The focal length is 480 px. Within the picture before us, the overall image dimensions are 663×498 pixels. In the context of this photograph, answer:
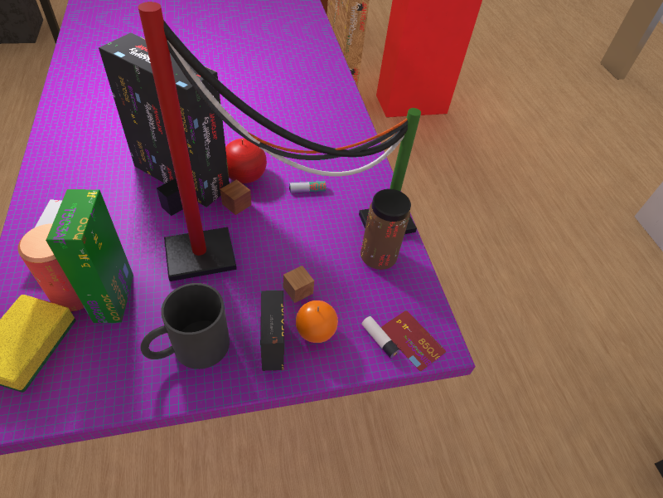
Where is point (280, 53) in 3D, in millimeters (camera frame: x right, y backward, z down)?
(-126, -1191, -482)

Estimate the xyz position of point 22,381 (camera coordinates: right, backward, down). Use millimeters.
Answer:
(-386, -604, 165)

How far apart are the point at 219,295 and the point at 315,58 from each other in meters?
0.785

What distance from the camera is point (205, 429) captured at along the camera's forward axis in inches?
55.61

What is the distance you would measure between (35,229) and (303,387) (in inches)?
16.03

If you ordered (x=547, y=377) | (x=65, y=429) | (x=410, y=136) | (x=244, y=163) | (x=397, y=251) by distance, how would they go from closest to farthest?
1. (x=65, y=429)
2. (x=410, y=136)
3. (x=397, y=251)
4. (x=244, y=163)
5. (x=547, y=377)

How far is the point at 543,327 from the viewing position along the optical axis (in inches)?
68.30

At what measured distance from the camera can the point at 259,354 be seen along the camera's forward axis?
0.672 metres

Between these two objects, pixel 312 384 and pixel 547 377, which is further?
pixel 547 377

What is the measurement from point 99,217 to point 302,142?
0.901ft

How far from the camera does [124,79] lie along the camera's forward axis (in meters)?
0.731

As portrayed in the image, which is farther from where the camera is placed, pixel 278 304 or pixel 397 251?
pixel 397 251

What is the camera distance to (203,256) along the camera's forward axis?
75.5 centimetres

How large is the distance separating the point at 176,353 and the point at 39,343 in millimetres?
172

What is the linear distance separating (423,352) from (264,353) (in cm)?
23.2

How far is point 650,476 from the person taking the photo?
1.431 meters

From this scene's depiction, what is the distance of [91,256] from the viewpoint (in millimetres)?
577

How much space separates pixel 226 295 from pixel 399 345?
26.7 cm

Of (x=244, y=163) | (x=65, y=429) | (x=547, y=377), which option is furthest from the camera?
(x=547, y=377)

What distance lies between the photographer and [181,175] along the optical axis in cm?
62.8

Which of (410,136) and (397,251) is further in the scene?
(397,251)

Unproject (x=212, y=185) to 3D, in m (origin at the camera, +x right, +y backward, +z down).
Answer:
(-0.204, -0.825, -0.109)

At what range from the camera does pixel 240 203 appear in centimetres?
82.8
